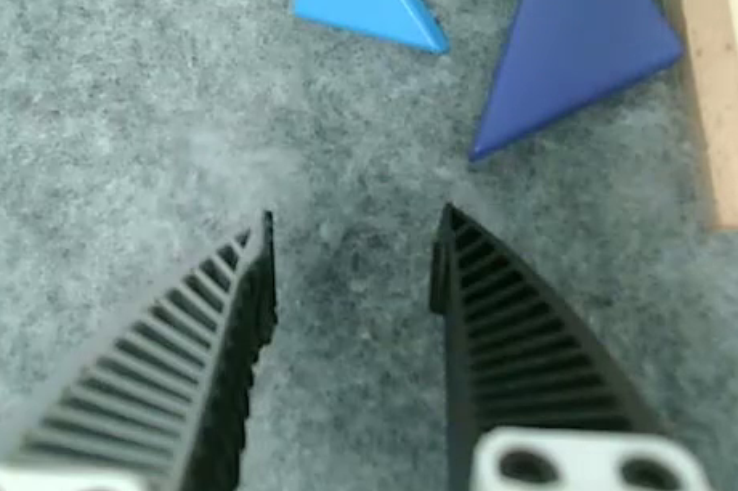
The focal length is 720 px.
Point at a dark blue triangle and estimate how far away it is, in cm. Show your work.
Position in the image: (576, 28)
Edges: (515, 14), (672, 65)
Size in pixels = √((672 - 515)² + (65 - 14)²) = 165 px
True size ≈ 3.3 cm
Distance from the camera = focal length · true size / size in pixels = 720 · 3.3 / 165 = 14.4 cm
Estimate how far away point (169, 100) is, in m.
0.160
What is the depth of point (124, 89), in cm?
16.2
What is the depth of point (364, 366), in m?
0.143
